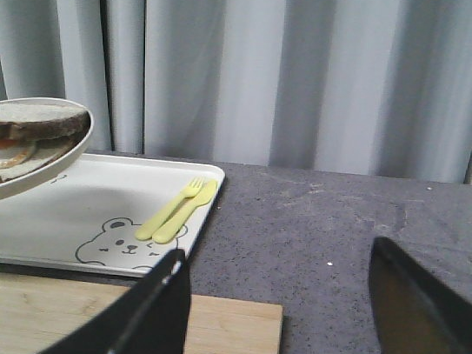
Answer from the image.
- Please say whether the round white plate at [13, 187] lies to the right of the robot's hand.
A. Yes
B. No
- B
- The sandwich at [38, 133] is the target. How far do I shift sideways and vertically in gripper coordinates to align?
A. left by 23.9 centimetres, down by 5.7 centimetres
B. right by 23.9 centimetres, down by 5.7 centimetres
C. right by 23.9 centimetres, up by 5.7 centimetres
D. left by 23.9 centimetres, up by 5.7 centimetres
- A
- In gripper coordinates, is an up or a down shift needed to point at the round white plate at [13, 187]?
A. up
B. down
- B
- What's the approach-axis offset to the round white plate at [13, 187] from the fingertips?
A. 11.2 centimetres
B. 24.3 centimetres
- B
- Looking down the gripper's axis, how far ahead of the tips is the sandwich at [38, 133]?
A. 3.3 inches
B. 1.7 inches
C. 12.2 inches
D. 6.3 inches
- C
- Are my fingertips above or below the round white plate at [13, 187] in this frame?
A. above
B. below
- B
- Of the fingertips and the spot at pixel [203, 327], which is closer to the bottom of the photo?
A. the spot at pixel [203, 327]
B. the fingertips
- A
